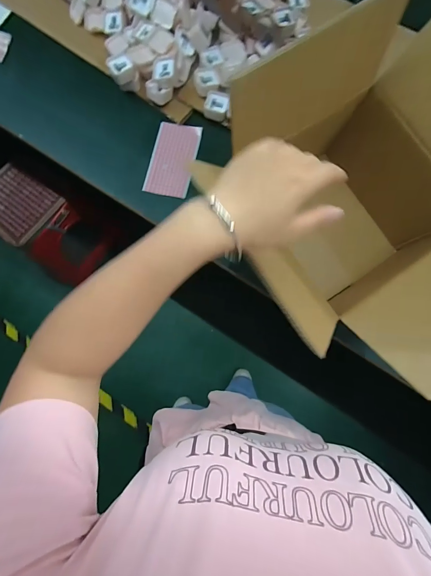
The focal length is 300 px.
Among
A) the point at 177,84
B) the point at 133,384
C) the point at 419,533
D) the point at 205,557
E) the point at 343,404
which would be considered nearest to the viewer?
the point at 205,557

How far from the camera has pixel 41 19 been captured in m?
0.815

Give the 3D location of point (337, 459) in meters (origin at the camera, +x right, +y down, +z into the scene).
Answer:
(0.102, 0.143, 0.249)

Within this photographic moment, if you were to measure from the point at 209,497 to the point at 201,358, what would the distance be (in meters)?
1.168

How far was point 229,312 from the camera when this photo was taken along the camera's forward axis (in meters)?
1.334

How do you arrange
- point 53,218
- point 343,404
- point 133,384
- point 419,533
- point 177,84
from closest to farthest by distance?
point 419,533
point 177,84
point 53,218
point 343,404
point 133,384

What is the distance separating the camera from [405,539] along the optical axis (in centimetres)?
19.9

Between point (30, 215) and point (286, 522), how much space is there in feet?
3.682

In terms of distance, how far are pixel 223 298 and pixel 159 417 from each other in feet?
2.801

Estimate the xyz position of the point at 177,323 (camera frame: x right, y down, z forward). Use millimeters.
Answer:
(-170, 161, 1342)

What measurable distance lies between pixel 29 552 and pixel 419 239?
0.751m

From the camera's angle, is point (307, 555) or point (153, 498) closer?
point (307, 555)

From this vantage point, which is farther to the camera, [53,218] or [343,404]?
[343,404]

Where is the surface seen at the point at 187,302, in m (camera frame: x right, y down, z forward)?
(-0.123, 0.065, 1.330)

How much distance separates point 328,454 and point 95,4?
1084 mm

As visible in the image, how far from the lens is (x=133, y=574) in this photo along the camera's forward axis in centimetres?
16.9

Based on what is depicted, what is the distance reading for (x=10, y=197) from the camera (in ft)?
3.298

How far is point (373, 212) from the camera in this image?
716mm

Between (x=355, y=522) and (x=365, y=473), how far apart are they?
0.141 ft

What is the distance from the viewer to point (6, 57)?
0.801 metres

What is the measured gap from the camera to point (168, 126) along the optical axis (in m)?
0.755

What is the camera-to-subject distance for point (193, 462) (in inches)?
9.13

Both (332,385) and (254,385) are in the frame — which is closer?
(332,385)
